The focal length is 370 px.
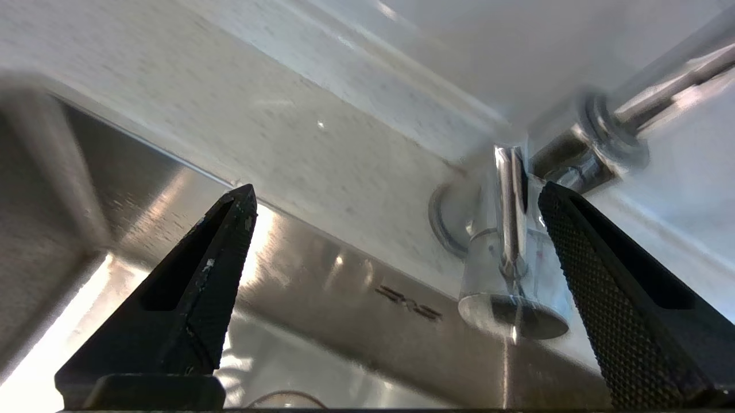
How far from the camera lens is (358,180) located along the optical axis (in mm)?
236

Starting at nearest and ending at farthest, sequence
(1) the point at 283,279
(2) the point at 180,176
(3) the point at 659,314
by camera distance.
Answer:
(3) the point at 659,314 < (2) the point at 180,176 < (1) the point at 283,279

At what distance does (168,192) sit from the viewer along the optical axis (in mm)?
242

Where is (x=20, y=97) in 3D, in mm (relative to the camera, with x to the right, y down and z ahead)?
(-179, -59, 189)

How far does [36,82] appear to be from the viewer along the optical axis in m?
0.188

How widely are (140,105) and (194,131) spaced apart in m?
0.031

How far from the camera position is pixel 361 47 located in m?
0.245

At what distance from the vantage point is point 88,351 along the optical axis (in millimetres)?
66

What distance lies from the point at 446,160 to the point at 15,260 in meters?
0.309

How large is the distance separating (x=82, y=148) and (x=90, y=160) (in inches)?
0.45

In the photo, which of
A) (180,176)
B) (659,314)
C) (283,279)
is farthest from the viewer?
(283,279)

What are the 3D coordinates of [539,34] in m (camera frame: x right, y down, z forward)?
(0.097, -0.101, 0.210)

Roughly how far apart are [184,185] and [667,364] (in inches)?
9.28

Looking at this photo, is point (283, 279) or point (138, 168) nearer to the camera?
point (138, 168)

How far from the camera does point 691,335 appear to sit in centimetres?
7.0

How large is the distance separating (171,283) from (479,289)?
119mm

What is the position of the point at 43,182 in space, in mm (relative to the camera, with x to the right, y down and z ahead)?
(-212, -19, 240)

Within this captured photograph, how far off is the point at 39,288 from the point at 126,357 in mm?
329

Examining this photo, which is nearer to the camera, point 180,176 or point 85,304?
point 180,176

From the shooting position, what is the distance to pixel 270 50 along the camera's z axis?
0.246 meters

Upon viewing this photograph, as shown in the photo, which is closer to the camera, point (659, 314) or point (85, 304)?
point (659, 314)

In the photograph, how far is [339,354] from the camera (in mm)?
409

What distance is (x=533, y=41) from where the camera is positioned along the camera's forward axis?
0.214 m
